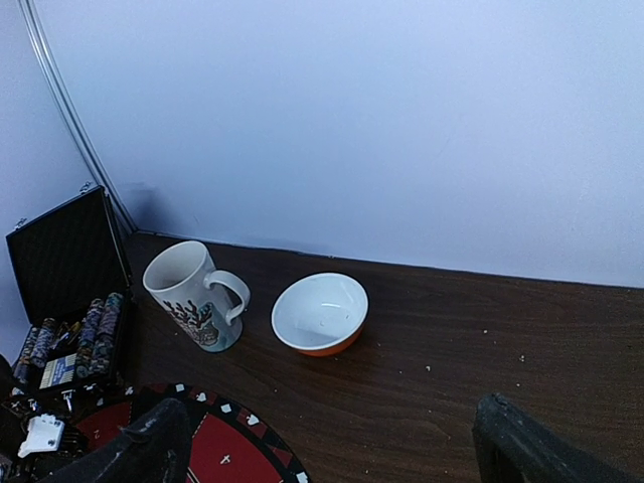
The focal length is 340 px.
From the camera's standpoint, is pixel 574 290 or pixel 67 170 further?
pixel 67 170

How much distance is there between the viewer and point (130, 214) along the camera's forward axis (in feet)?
2.638

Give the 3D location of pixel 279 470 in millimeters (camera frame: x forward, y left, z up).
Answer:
(297, 49, -240)

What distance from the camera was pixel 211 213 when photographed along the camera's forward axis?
643mm

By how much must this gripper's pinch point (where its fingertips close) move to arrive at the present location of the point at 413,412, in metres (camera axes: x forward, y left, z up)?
(0.231, -0.090, -0.129)

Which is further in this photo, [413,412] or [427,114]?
[427,114]

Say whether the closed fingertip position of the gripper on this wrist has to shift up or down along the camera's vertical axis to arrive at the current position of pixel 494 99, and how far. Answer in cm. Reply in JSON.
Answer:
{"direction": "up", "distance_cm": 20.4}

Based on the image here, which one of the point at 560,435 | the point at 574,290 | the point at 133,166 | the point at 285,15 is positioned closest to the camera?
the point at 560,435

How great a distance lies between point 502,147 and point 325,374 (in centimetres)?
33.5

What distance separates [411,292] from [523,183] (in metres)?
0.208

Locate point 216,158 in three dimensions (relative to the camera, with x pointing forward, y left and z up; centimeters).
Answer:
(54.3, 18.4, 13.4)

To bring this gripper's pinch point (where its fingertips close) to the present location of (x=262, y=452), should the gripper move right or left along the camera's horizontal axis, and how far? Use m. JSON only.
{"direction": "left", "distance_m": 0.072}

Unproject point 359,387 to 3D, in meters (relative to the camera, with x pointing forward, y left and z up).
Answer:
(0.362, -0.037, -0.169)

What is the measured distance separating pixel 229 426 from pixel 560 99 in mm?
517

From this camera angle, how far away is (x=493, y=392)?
0.313 metres

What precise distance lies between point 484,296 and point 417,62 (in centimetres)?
30.2

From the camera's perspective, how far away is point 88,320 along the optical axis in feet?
1.604

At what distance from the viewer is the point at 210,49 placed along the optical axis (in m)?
0.416

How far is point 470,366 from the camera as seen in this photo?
13.64 inches

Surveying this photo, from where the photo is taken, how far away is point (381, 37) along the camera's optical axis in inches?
12.82

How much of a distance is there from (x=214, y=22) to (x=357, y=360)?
0.480m

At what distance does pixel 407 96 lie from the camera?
0.358 metres

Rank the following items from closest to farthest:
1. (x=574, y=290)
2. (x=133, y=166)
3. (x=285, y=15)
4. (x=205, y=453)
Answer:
(x=205, y=453)
(x=285, y=15)
(x=574, y=290)
(x=133, y=166)

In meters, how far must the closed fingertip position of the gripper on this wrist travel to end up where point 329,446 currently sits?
0.274

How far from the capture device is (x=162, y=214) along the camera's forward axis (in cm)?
72.8

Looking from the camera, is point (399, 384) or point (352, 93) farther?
point (352, 93)

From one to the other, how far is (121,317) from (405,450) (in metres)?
0.483
